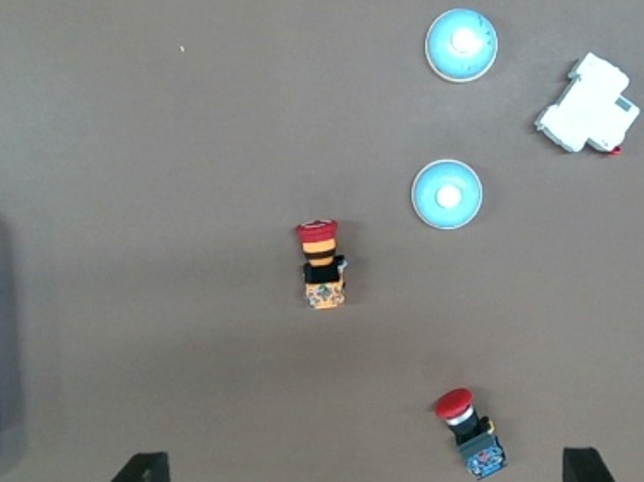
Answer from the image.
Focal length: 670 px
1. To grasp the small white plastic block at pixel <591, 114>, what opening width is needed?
6.4 cm
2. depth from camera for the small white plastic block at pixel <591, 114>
57.4 cm
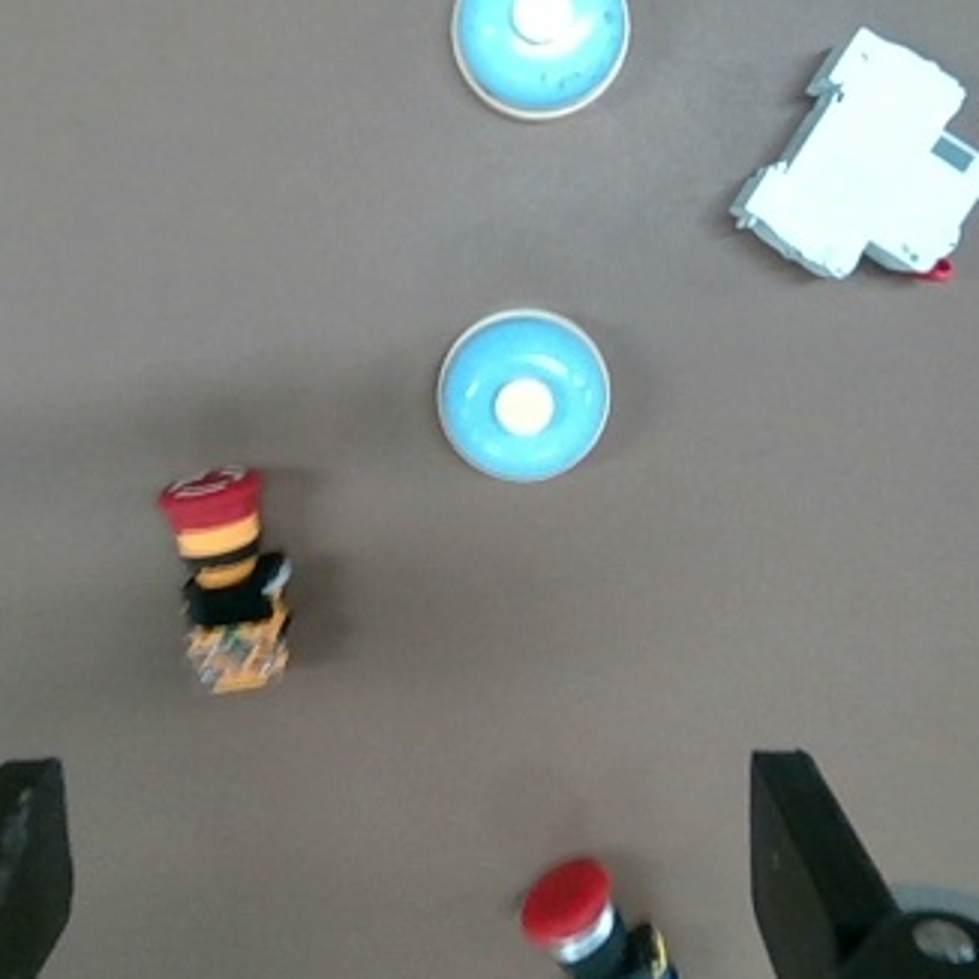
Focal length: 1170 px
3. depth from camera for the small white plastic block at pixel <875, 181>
39.8 cm
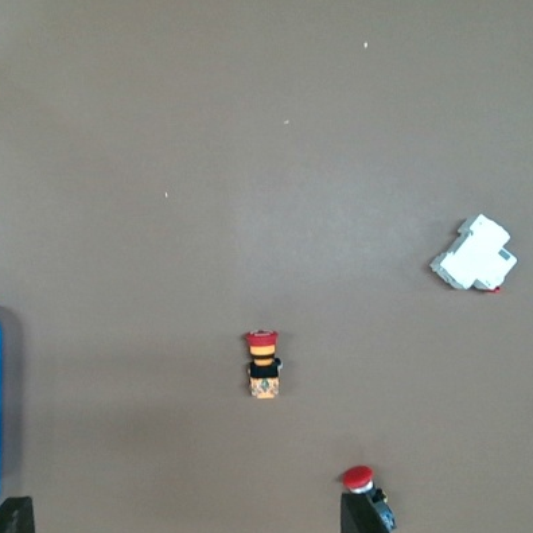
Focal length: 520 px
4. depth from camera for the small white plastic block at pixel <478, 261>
58.8 cm
